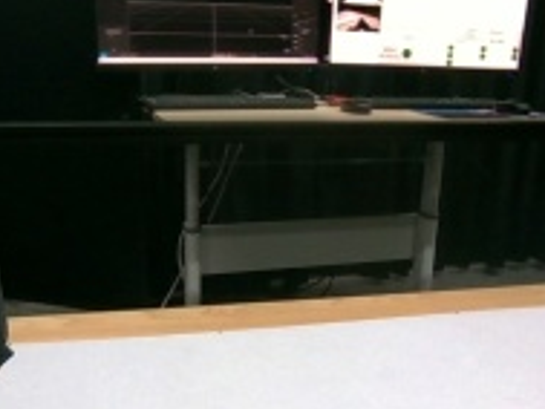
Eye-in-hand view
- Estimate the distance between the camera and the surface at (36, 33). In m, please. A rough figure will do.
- 2.0 m
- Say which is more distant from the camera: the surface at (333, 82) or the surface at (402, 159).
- the surface at (402, 159)
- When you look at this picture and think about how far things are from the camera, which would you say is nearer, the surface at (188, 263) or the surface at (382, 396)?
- the surface at (382, 396)
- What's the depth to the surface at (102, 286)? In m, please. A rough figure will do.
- 2.3 m
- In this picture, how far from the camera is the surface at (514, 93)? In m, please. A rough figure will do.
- 2.2 m
